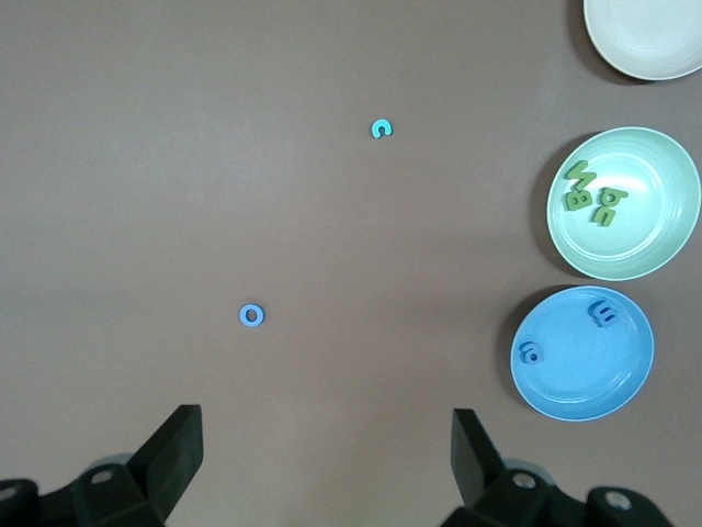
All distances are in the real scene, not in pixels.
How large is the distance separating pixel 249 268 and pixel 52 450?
42.3cm

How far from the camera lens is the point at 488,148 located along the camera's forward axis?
0.561 m

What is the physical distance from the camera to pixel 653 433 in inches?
24.76

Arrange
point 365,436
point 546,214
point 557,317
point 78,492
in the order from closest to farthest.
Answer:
point 78,492 → point 546,214 → point 557,317 → point 365,436

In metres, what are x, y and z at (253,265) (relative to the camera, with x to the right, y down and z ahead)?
(-0.140, -0.004, 0.591)

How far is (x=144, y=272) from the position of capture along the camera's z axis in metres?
0.594

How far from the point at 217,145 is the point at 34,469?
1.869ft

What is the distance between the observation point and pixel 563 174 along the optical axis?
55.4cm

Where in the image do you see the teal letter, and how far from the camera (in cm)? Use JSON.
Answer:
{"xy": [381, 130], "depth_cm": 55.5}

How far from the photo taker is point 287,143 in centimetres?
56.2

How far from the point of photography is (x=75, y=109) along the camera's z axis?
21.94 inches

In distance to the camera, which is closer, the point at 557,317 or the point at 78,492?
the point at 78,492

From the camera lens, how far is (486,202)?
573 millimetres

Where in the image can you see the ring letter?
[252, 316]

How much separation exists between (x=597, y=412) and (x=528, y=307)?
0.182 meters

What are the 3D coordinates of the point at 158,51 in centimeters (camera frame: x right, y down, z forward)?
(-25.3, -28.0, 54.4)

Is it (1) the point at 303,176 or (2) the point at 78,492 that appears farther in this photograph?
(1) the point at 303,176

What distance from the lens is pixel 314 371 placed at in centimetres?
61.8

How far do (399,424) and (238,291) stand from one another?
0.306 metres
